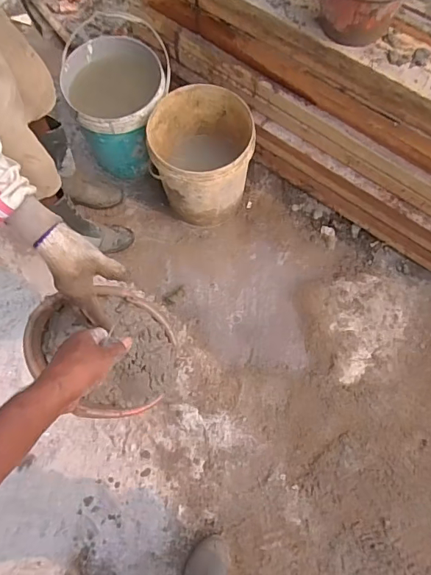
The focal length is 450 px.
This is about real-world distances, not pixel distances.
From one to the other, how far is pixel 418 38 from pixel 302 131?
0.394 metres

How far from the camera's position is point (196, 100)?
1.472 meters

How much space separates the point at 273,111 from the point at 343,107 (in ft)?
0.778

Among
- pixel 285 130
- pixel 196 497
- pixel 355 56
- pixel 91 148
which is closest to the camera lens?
pixel 355 56

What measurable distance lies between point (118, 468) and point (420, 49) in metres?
1.409

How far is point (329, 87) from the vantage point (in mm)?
1290

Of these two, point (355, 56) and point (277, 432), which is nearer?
point (355, 56)

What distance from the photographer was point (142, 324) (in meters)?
0.805

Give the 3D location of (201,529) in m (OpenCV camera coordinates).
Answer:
(-0.040, 0.681, 1.271)

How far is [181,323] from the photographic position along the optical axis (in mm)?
1502

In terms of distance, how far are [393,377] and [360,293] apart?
0.288 metres

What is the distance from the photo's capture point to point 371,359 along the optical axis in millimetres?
1405

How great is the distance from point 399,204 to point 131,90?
106.7cm

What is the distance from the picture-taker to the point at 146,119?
1404mm

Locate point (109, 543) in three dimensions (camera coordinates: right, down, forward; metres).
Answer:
(-0.298, 0.724, 1.278)

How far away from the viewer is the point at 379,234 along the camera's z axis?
1.553 meters

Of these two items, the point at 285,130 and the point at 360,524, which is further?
the point at 285,130

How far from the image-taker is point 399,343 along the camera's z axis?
1418 millimetres

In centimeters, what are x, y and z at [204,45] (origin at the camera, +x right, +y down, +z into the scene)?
(-3.8, -80.4, 150.1)

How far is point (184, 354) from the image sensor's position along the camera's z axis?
1.452m

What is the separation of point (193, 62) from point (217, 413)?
1.181 metres

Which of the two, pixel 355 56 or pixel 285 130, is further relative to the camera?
pixel 285 130

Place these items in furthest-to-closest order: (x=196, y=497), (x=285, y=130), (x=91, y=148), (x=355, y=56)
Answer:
1. (x=91, y=148)
2. (x=285, y=130)
3. (x=196, y=497)
4. (x=355, y=56)
